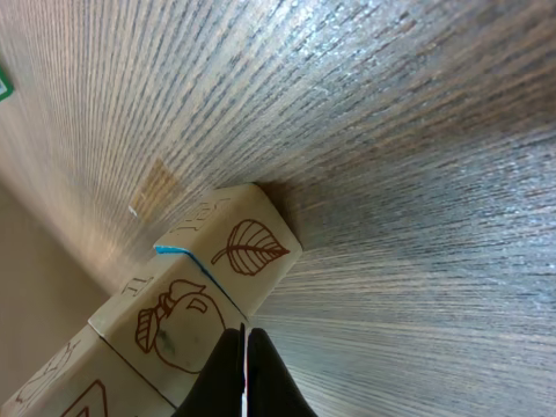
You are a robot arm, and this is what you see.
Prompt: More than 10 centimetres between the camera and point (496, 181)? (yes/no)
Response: no

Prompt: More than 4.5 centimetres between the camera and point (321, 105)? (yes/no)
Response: yes

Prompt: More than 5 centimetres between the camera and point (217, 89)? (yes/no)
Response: yes

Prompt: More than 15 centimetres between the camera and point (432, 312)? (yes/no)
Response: no

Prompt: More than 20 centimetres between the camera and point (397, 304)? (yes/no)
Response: no

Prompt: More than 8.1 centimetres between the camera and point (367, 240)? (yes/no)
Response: yes

